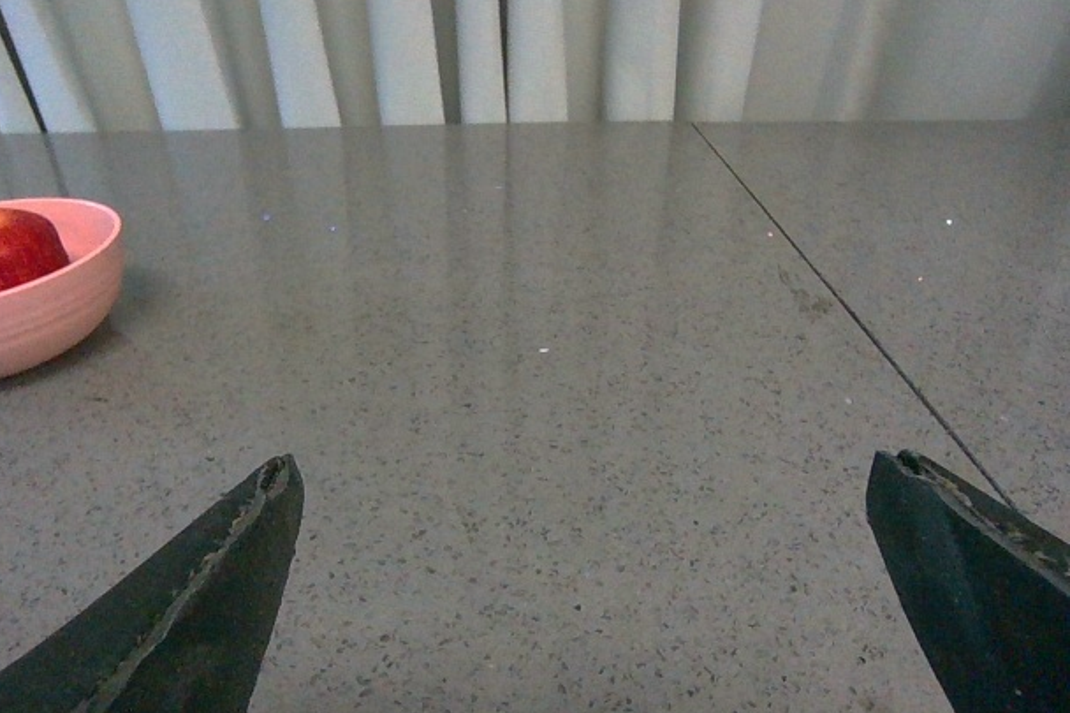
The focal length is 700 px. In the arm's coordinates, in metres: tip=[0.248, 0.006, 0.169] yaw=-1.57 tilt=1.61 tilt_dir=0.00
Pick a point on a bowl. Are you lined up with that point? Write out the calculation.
Bowl: at (23, 289)
Spot straight below the gripper: below the image
Offset right in the image ≈ -0.223 m
Offset up in the image ≈ 0.194 m
Image right, in the arm's axes = (cos(yaw), sin(yaw)) = (cos(-1.57), sin(-1.57)) = (0.001, -1.000)
Image up, in the arm's axes = (-sin(yaw), cos(yaw)) = (1.000, 0.001)
Move = offset right × image right + offset up × image up = -0.223 × (0.001, -1.000) + 0.194 × (1.000, 0.001) = (0.194, 0.223) m
Target = tip + move = (0.248, 0.006) + (0.194, 0.223) = (0.442, 0.229) m
Distance to move = √(0.194² + 0.223²) = 0.296 m
Lined up (within 0.02 m)? 0.296 ≥ 0.02, so no
